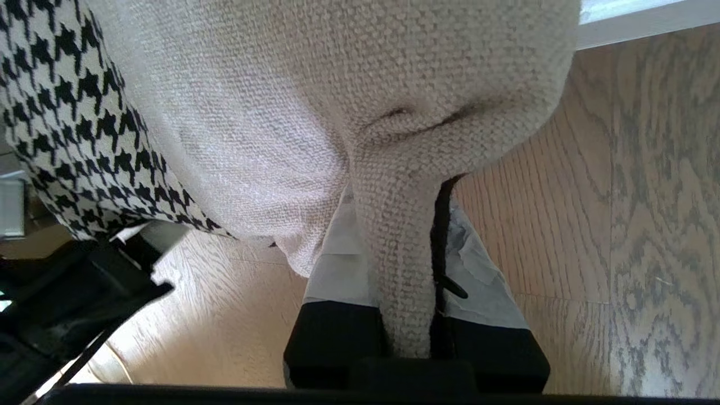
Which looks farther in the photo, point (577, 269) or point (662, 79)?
point (577, 269)

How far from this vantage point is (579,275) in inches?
12.52

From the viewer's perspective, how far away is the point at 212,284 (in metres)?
0.64

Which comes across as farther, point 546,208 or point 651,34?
point 546,208

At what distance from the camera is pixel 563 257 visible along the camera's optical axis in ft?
1.05

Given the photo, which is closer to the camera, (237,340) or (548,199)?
(548,199)

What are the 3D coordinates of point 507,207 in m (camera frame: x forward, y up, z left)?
(0.329, -0.004, -0.132)

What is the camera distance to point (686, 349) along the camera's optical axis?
0.968ft

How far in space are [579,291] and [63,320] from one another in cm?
41.6

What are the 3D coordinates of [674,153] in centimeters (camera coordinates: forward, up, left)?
(24.5, 3.4, -21.4)

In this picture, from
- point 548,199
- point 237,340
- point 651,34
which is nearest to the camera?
point 651,34

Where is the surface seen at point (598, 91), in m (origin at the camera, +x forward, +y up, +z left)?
(0.253, 0.079, -0.166)

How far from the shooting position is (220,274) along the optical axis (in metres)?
0.61

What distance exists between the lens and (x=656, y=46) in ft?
0.74

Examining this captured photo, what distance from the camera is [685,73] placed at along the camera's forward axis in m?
0.23

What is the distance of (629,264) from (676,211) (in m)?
0.06

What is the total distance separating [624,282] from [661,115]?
0.458ft

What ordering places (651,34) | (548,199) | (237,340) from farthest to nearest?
(237,340)
(548,199)
(651,34)

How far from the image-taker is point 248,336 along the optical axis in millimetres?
660

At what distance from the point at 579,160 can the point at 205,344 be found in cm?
79.0

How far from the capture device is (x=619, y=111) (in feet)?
0.83

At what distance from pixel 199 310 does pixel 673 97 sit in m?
0.77

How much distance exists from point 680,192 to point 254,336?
2.061 feet
